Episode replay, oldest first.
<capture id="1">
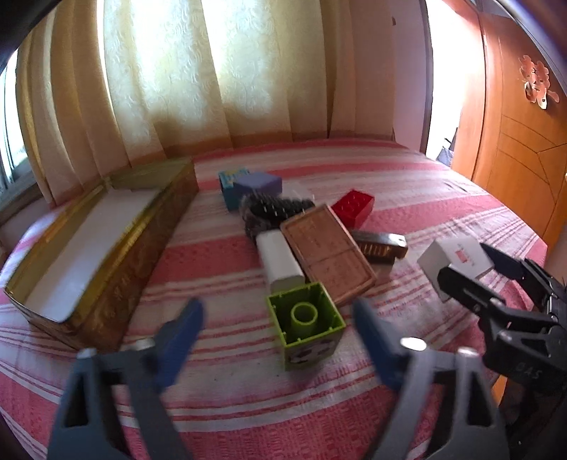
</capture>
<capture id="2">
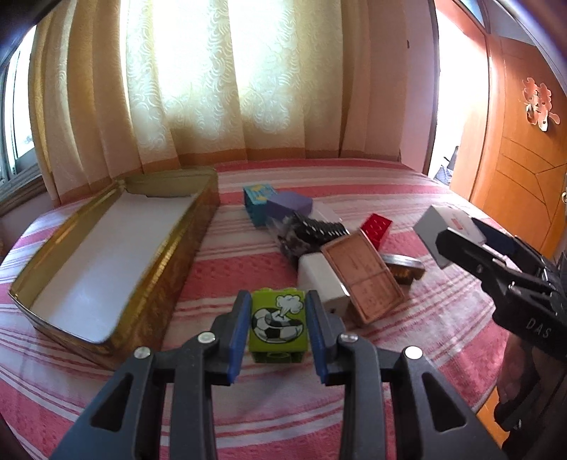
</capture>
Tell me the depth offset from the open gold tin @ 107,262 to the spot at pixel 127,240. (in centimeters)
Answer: Roughly 3.3 cm.
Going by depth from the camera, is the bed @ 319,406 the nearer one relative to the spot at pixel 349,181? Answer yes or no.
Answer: Yes.
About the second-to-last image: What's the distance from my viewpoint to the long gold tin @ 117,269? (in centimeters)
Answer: Roughly 13.2 cm.
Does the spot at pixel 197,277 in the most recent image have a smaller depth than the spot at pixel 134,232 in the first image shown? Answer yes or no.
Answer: No.
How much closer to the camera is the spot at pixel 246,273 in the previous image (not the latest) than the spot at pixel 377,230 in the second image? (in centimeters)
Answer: 5.0 cm.
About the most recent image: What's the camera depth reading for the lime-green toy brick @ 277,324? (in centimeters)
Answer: Roughly 11.1 cm.
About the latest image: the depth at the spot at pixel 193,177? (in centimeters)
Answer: Roughly 31.2 cm.
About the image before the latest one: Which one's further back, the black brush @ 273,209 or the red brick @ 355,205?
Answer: The red brick.
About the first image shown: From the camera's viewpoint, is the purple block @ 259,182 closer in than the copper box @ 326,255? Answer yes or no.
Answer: No.
